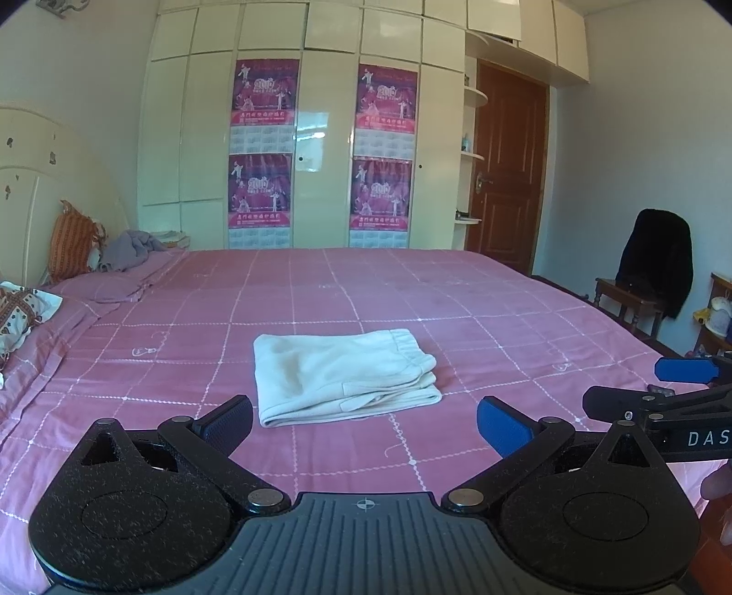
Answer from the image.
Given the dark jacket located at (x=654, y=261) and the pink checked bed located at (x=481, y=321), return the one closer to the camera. pink checked bed
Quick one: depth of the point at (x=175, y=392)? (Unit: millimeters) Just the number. 587
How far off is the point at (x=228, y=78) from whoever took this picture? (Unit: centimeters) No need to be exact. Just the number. 153
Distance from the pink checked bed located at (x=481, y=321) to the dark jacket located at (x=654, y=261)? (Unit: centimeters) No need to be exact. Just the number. 197
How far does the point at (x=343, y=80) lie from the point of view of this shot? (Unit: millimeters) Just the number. 1712
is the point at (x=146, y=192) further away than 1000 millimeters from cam yes
